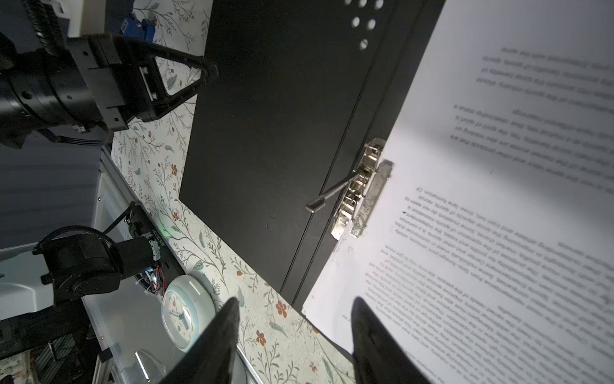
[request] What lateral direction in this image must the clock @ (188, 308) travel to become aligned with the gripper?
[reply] right
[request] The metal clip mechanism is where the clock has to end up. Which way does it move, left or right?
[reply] right
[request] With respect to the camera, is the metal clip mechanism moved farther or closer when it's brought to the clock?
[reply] farther
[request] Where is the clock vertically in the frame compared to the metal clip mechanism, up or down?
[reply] down
